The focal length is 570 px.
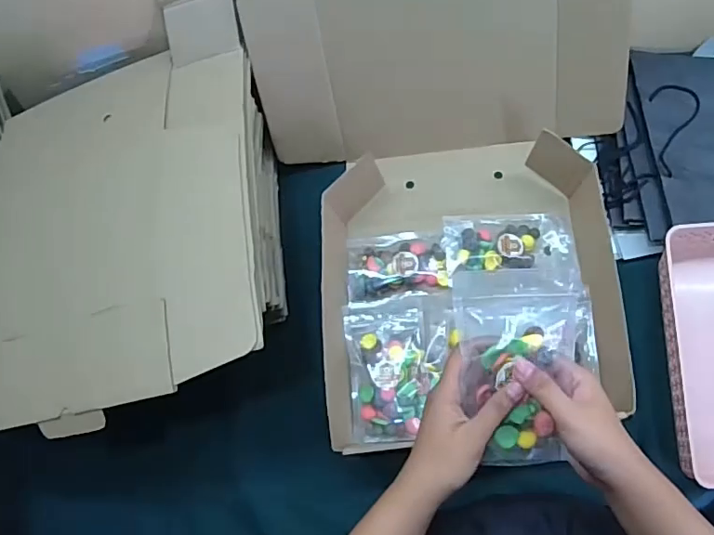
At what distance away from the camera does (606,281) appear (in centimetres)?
60.2

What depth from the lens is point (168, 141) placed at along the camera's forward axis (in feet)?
2.091

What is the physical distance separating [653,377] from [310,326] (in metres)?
0.447

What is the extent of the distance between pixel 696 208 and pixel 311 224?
0.520m

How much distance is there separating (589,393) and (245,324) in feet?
1.030

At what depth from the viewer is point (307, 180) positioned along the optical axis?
2.748ft

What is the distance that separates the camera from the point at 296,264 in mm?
773

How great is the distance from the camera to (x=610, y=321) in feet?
1.948

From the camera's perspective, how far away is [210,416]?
2.355 feet

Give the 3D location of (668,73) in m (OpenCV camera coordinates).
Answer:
(0.444, -0.293, 0.711)

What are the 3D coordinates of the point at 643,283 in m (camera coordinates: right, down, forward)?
(0.372, 0.021, 0.680)

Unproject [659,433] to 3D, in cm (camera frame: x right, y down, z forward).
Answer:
(36.0, 20.7, 60.2)

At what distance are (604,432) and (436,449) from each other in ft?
0.430

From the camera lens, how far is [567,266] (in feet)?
2.268

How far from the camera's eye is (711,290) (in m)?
0.650

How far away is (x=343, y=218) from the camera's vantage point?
76.2cm
